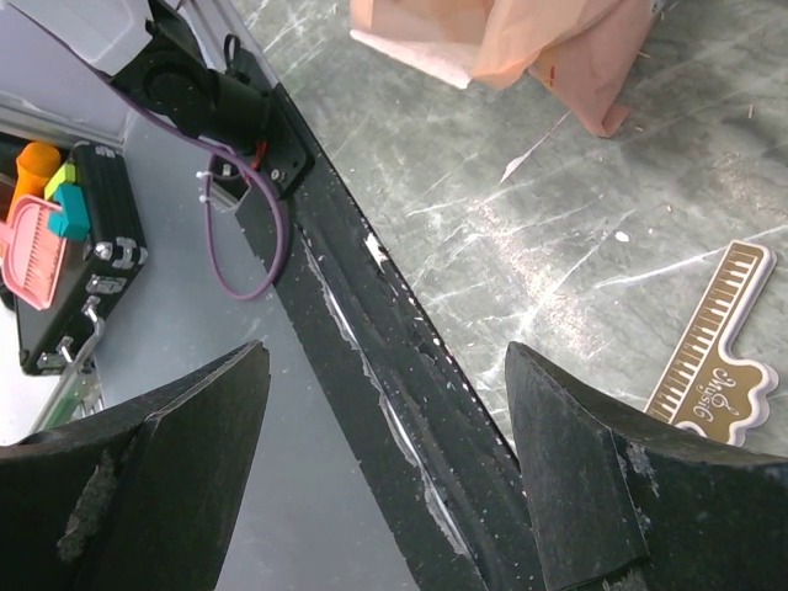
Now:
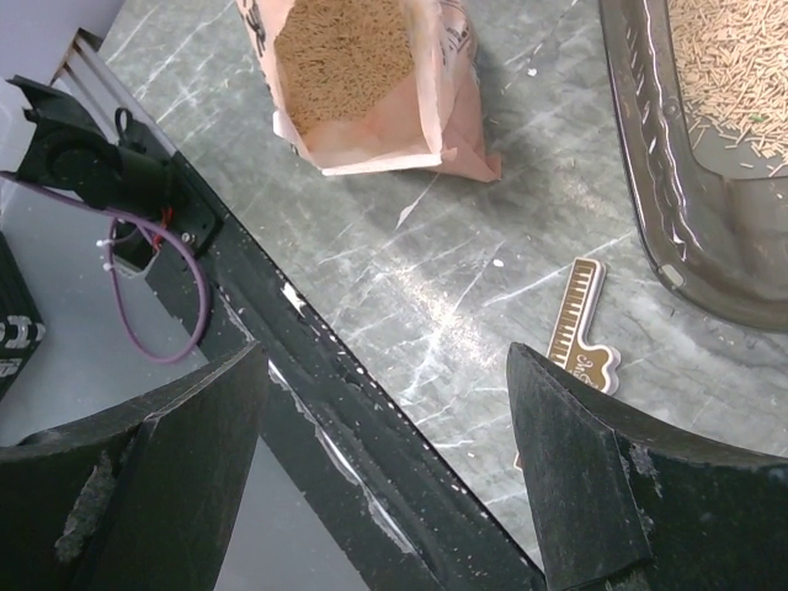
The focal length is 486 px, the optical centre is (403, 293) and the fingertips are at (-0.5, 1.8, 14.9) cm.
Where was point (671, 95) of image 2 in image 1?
out of view
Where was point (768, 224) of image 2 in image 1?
out of view
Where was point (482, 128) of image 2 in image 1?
[630, 63]
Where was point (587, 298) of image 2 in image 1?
[742, 296]
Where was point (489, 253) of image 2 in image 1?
[612, 223]
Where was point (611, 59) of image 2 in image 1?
out of view
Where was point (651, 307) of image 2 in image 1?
out of view
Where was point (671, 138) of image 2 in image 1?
out of view
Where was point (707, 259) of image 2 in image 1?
out of view
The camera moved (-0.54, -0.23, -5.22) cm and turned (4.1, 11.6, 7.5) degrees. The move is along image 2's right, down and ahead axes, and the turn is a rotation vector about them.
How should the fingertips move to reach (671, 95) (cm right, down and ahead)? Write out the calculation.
In image 1: out of view, so can't triangulate
Estimated depth ≈ 23.0 cm
Right of the camera ≈ 12.9 cm
Down from the camera ≈ -9.5 cm
From the fingertips = (right, down, depth) - fingertips = (12.9, -9.5, 23.0) - (-0.5, 1.8, 14.9) = (13.4, -11.3, 8.1) cm
Is that point where the fingertips would close? no
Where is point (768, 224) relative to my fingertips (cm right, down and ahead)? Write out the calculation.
In image 1: out of view, so can't triangulate
Estimated depth ≈ 21.7 cm
Right of the camera ≈ 16.6 cm
Down from the camera ≈ -3.1 cm
From the fingertips = (right, down, depth) - fingertips = (16.6, -3.1, 21.7) - (-0.5, 1.8, 14.9) = (17.1, -4.9, 6.8) cm
Is that point where the fingertips would close? no
